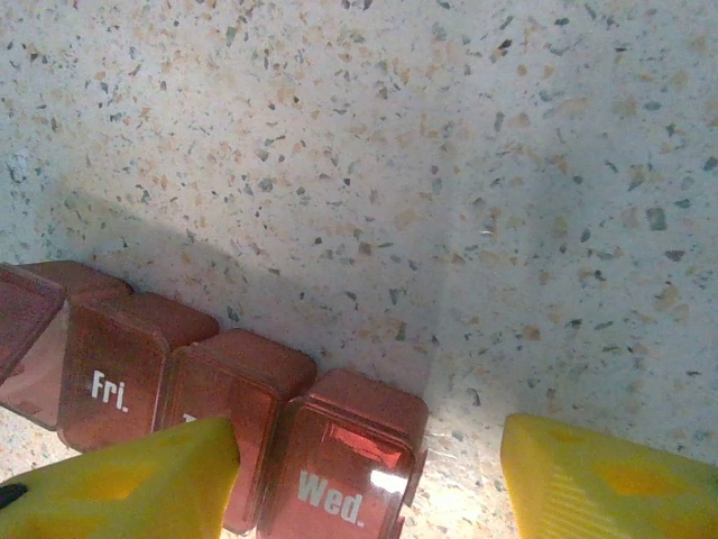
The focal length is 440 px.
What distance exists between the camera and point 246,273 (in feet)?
0.368

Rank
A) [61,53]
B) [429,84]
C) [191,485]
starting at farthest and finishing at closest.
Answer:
[61,53], [429,84], [191,485]

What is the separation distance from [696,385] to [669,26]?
0.068 meters

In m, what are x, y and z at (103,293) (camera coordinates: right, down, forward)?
(-0.067, 0.005, 0.114)

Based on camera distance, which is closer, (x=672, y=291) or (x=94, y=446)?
(x=672, y=291)

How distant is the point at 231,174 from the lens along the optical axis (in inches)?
4.30

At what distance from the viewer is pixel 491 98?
8.9 centimetres

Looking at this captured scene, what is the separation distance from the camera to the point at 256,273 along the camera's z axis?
0.112m

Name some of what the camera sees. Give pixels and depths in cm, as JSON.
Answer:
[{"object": "containers", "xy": [349, 449], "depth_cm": 8.8}]

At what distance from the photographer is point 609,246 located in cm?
8.7

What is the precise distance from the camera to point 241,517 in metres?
0.096

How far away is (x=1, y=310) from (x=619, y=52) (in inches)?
5.73

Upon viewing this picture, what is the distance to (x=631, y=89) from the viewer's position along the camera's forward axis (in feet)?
0.267

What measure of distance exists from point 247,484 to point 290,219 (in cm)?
6.0

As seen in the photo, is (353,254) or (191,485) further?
(353,254)

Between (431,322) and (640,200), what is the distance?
1.90 inches

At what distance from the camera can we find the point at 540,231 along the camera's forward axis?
0.090 meters

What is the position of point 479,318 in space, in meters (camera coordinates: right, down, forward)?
(0.026, 0.010, 0.097)
